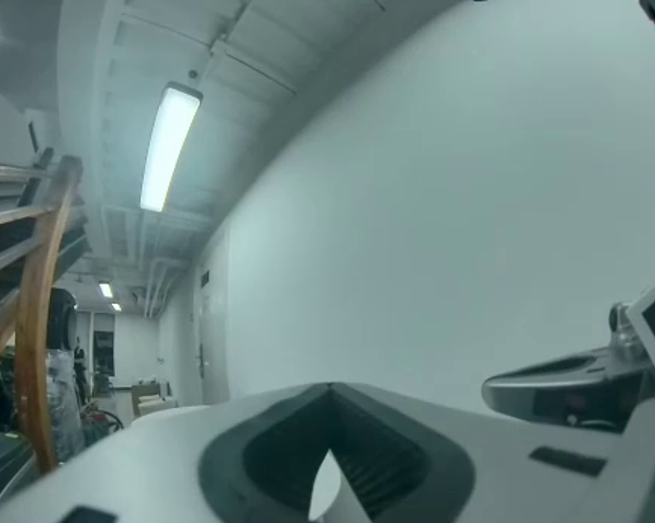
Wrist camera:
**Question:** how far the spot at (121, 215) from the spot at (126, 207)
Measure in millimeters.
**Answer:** 536mm

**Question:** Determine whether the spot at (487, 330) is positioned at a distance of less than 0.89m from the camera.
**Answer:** Yep

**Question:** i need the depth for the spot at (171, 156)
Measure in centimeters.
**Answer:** 107.1cm

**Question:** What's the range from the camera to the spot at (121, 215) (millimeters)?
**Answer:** 1821mm

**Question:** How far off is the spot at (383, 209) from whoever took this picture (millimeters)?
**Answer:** 629mm

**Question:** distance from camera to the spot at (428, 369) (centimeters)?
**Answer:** 46.8cm

